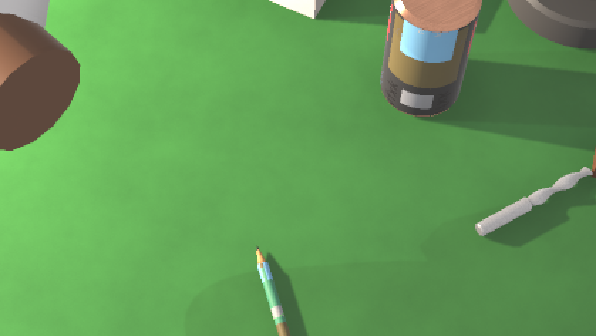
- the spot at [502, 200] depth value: 90 cm
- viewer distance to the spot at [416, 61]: 87 cm
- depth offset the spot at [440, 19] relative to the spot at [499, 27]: -15 cm
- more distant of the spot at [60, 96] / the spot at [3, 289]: The spot at [3, 289]
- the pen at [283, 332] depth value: 83 cm
